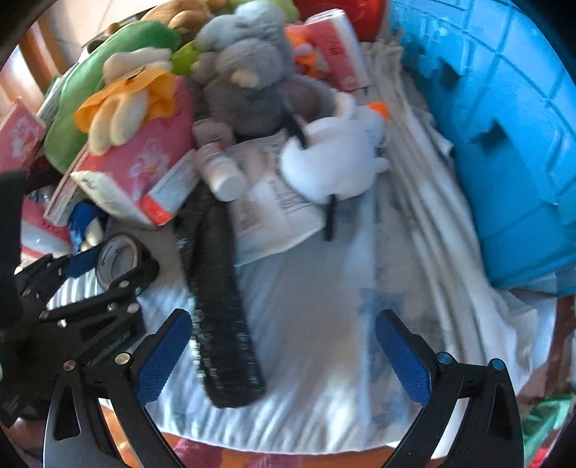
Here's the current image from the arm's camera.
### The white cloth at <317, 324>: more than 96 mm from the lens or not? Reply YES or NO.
YES

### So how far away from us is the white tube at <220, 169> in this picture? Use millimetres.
About 146 mm

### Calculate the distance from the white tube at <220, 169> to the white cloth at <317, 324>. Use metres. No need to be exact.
About 0.13 m

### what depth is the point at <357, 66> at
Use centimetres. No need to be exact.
About 20 cm

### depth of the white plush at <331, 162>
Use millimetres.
About 132 mm

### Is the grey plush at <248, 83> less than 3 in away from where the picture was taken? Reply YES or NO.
NO

